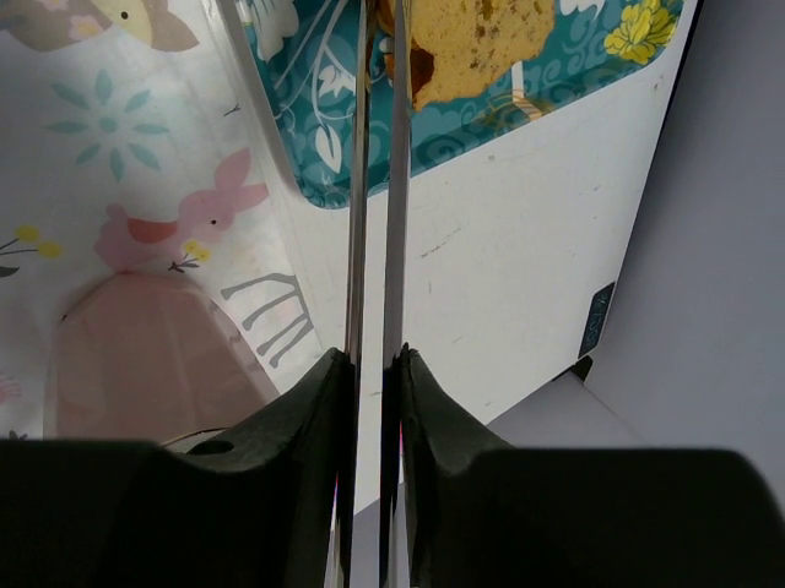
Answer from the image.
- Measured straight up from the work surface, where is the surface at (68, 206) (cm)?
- Its height is 0.0 cm.
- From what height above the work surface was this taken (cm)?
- The camera is at 20.8 cm.
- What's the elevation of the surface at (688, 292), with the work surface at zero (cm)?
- Its height is 6.7 cm.
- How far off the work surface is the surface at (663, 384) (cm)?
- Its height is 8.8 cm.
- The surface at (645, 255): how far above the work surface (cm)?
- Its height is 1.6 cm.
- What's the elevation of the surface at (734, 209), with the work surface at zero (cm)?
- It's 7.0 cm up.
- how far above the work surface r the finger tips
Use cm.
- I'd estimate 11.8 cm.
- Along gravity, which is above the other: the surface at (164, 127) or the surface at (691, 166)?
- The surface at (691, 166) is higher.
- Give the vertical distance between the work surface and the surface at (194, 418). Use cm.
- Its height is 10.0 cm.
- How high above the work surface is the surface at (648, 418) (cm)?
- Its height is 9.1 cm.
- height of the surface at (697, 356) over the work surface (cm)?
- Its height is 10.2 cm.
